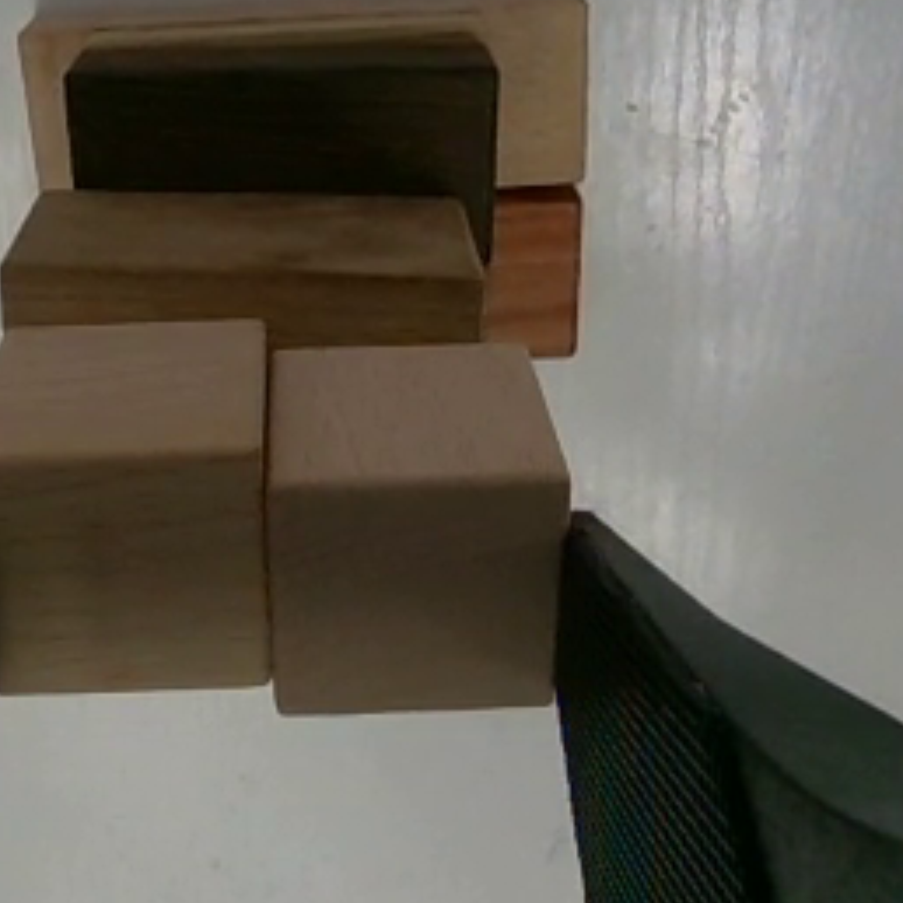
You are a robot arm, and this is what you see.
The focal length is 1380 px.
> gripper aperture needed for the brown block at pixel (421,495)?
2.9cm
> Please tell me whether the tan wood block at pixel (320,267) or the brown block at pixel (421,495) is farther from the camera.
the tan wood block
